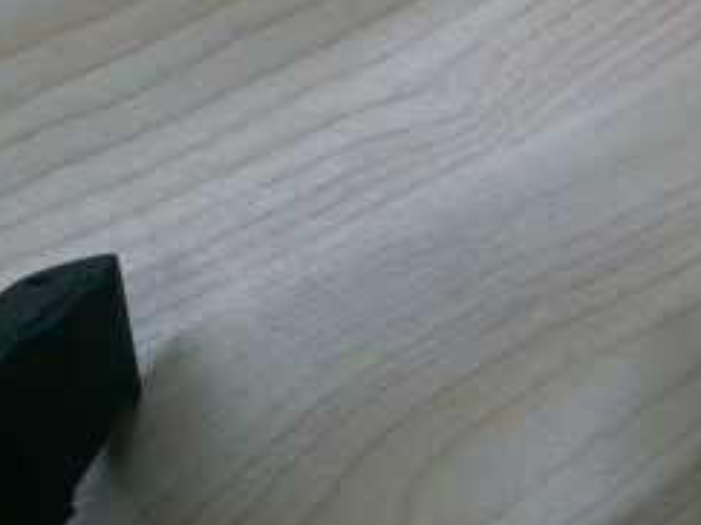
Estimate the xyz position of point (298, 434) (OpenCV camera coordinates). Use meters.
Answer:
(-0.008, 0.027, 0.096)

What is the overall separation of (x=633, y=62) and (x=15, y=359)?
118mm

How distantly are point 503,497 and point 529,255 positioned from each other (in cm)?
4.1

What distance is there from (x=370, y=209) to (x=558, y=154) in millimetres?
36

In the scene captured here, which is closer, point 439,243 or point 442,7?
point 439,243

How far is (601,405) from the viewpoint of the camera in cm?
9.5

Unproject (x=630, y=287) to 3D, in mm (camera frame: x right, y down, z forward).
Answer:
(47, 4, 103)

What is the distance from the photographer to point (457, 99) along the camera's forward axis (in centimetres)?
12.1

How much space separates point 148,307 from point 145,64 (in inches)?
2.02

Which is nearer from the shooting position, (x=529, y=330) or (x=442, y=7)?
(x=529, y=330)

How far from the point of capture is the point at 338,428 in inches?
3.79

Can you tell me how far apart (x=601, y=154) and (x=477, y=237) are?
1.17 inches

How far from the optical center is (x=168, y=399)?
100mm

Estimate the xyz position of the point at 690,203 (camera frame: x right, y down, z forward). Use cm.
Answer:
(6.1, -1.1, 10.8)

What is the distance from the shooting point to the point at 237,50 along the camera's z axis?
0.422ft

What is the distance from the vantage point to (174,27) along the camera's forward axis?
132mm

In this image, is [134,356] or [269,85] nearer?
[134,356]

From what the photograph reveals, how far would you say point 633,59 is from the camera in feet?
0.40

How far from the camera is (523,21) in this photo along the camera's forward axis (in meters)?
0.13

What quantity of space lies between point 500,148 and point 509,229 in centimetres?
1.7

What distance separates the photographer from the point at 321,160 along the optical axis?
117mm
